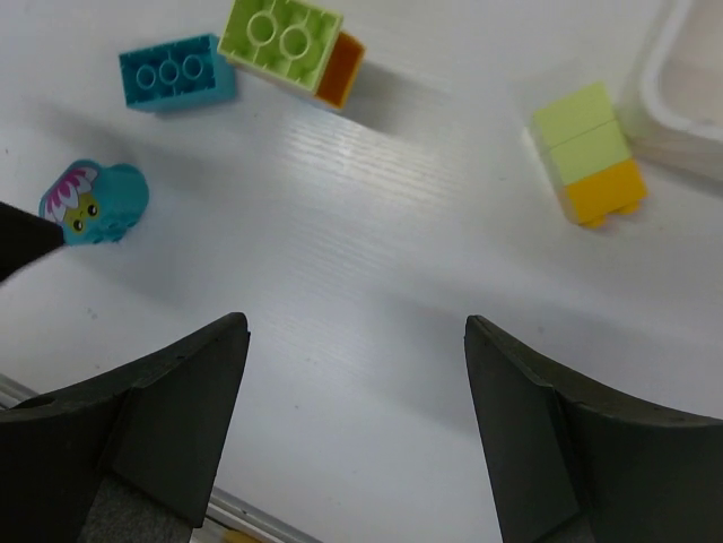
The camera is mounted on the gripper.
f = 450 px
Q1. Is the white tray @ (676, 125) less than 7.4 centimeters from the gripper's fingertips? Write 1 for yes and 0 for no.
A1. 0

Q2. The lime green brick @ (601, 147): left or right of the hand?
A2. The lime green brick @ (601, 147)? right.

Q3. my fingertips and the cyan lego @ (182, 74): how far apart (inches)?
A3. Something like 7.8 inches.

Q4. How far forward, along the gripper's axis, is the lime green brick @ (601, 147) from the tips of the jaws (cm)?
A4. Roughly 9.1 centimeters.

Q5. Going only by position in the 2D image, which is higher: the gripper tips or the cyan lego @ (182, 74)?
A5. The cyan lego @ (182, 74) is higher in the 2D image.

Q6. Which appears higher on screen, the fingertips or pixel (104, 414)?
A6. The fingertips are higher in the camera image.

